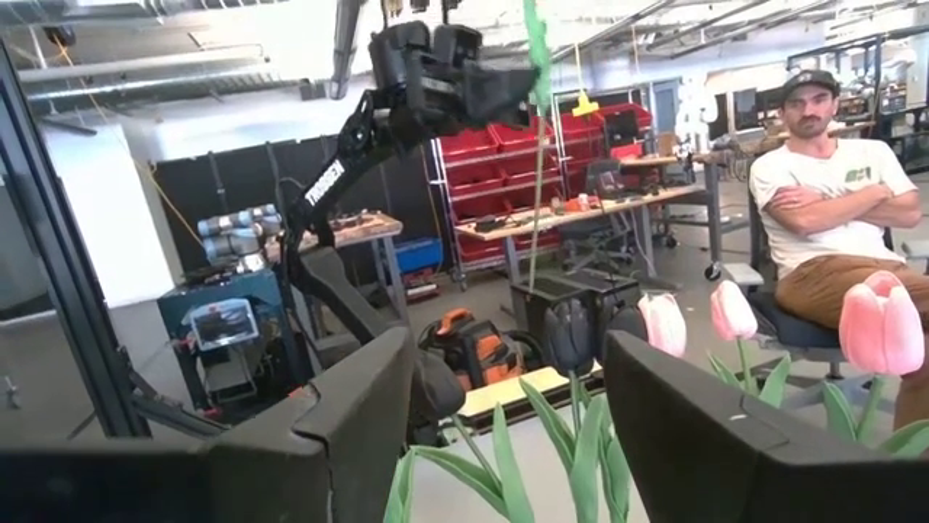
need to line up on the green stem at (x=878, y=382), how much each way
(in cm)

right by 20.3 cm and down by 8.6 cm

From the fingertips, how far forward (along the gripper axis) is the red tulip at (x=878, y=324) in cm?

10.3 cm

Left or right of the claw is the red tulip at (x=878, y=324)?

right

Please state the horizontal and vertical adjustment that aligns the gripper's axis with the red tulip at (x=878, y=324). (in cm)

right by 18.8 cm and down by 5.0 cm

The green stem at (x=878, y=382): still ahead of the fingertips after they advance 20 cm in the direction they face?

no

